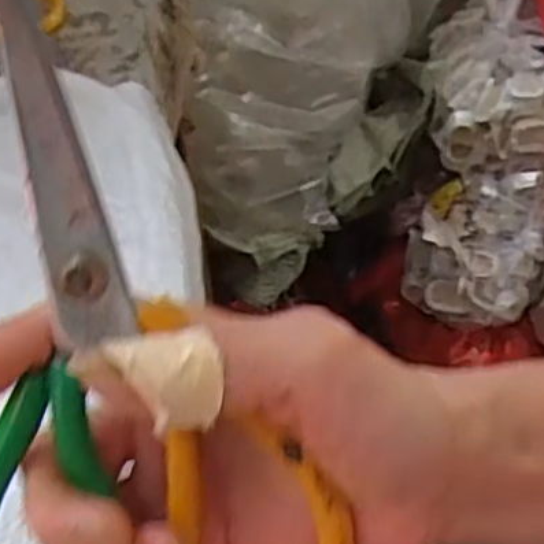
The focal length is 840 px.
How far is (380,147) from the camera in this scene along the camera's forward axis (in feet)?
3.602

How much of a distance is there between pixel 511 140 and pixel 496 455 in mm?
874

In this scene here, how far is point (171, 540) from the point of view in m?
0.209

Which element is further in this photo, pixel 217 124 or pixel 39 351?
pixel 217 124

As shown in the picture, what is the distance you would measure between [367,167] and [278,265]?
18.4cm

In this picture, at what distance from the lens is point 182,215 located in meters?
0.412

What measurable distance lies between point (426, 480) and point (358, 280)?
1.025 meters

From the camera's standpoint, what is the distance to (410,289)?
1113 millimetres

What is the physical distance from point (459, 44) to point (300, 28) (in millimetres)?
225

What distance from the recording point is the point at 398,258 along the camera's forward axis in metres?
1.205

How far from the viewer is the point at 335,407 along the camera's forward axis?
7.49 inches

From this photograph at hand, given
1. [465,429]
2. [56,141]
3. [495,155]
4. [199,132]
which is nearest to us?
[56,141]

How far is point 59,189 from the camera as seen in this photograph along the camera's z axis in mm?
193

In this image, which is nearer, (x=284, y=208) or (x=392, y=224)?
(x=284, y=208)

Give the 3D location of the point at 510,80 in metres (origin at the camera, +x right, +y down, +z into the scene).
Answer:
(0.286, -0.229, 1.040)

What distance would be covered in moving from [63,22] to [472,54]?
0.691m

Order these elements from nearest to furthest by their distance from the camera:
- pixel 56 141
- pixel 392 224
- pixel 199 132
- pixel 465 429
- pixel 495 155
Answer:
pixel 56 141, pixel 465 429, pixel 199 132, pixel 495 155, pixel 392 224

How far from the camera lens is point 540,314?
3.587 feet

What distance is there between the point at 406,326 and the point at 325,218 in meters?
0.275

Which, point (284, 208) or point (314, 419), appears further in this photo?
point (284, 208)

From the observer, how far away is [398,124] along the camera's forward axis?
3.569 feet

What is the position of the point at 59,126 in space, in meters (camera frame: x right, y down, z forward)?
(-0.048, -0.033, 0.191)

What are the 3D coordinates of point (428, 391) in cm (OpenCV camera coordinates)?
(3.9, 3.0, 21.1)
